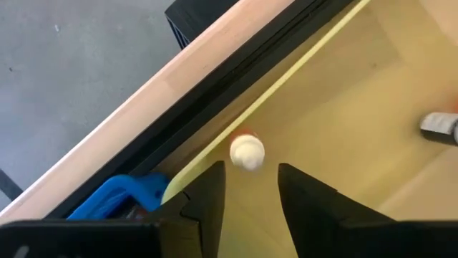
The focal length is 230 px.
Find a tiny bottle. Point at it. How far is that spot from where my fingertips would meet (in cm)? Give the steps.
Where the fingertips would meet: at (252, 172), depth ≈ 11.0 cm
Tiny bottle: at (439, 122), depth ≈ 13.9 cm
Ahead = object depth - fingertip depth = 13.9 - 11.0 = 2.9 cm
Right of the fingertips ≈ 11.6 cm
Down from the fingertips ≈ -2.4 cm
Total distance = √(ahead² + right² + down²) = √(2.9² + 11.6² + (-2.4)²) = 12.2 cm
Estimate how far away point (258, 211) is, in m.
0.16
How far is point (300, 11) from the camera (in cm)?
13.1
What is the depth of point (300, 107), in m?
0.15
